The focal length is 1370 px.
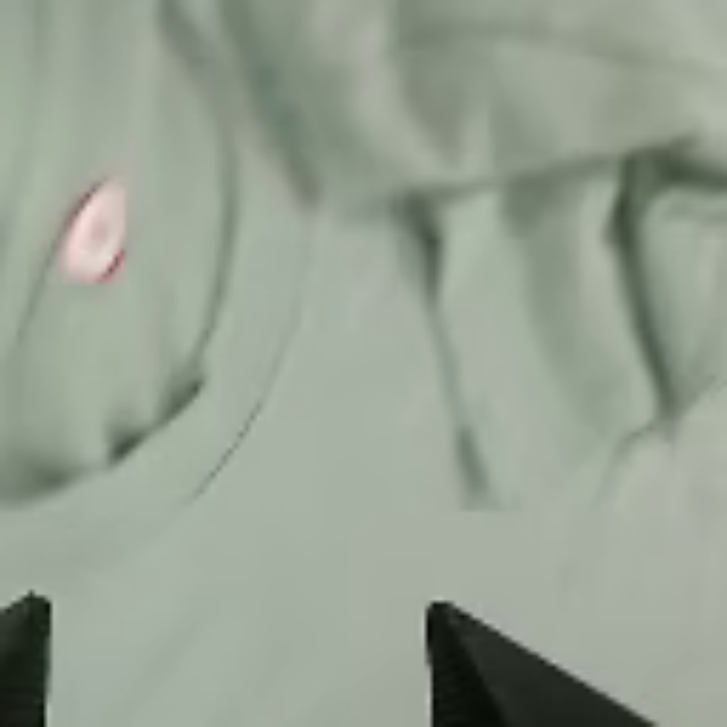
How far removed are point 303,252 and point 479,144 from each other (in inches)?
2.59

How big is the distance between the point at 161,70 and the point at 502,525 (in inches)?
7.08

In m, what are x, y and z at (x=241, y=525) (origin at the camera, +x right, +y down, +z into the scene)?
(-0.032, 0.043, 0.358)

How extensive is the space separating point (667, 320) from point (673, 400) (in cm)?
2.8

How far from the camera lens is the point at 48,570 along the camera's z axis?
1.061ft

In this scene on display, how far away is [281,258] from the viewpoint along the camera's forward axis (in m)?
0.35

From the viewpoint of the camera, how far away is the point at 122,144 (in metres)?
0.32

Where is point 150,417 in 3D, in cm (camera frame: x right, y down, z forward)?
(-5.3, 1.3, 33.4)

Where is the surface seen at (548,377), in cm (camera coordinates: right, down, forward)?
(5.6, 0.4, 42.1)

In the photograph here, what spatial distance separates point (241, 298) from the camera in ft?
1.13

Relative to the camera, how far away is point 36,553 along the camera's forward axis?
32.1cm

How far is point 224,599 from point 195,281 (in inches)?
3.40

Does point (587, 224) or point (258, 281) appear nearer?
point (258, 281)

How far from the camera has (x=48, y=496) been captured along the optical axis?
32.0 centimetres

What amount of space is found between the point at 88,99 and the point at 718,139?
8.88 inches

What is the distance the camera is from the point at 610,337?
1.428 feet

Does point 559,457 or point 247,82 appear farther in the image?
point 559,457

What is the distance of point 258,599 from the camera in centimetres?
36.6

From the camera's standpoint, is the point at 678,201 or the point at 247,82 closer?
the point at 247,82

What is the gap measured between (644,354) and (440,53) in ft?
0.43

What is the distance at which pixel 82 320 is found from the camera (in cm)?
31.8
